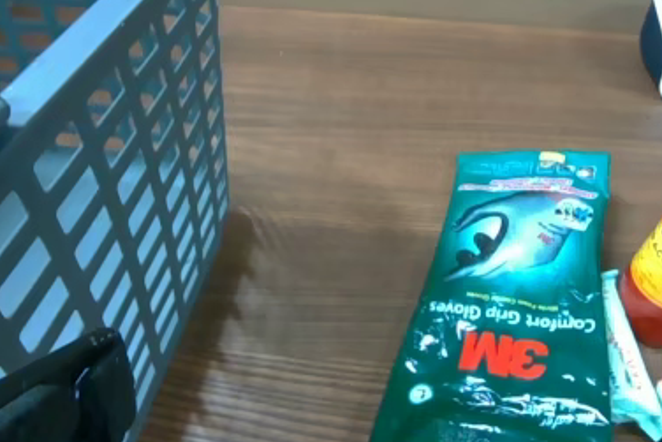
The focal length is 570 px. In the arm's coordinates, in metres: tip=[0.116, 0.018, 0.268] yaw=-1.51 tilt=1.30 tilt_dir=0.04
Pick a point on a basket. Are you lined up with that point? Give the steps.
Basket: pixel (37, 147)
Going straight down, the gripper lands: below the image
Gap right in the image: about -0.121 m
Gap up in the image: about 0.096 m
Image right, in the arm's axes = (cos(yaw), sin(yaw)) = (cos(-1.51), sin(-1.51)) = (0.061, -0.998)
Image up, in the arm's axes = (-sin(yaw), cos(yaw)) = (0.998, 0.061)
Move = gap right * image right + gap up * image up = -0.121 * (0.061, -0.998) + 0.096 * (0.998, 0.061) = (0.088, 0.127) m
Target = tip + move = (0.116, 0.018) + (0.088, 0.127) = (0.204, 0.145) m
Distance to move = sqrt(0.088^2 + 0.127^2) = 0.155 m
Lined up (within 0.02 m)? 0.155 >= 0.02, so no
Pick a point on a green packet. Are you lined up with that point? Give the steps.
Green packet: pixel (495, 404)
Going straight down, the gripper lands: below the image
Gap right in the image: about 0.069 m
Gap up in the image: about 0.112 m
Image right, in the arm's axes = (cos(yaw), sin(yaw)) = (cos(-1.51), sin(-1.51)) = (0.061, -0.998)
Image up, in the arm's axes = (-sin(yaw), cos(yaw)) = (0.998, 0.061)
Move = gap right * image right + gap up * image up = 0.069 * (0.061, -0.998) + 0.112 * (0.998, 0.061) = (0.116, -0.062) m
Target = tip + move = (0.116, 0.018) + (0.116, -0.062) = (0.232, -0.044) m
Distance to move = sqrt(0.116^2 + (-0.062)^2) = 0.132 m
Lined up (within 0.02 m)? 0.132 >= 0.02, so no
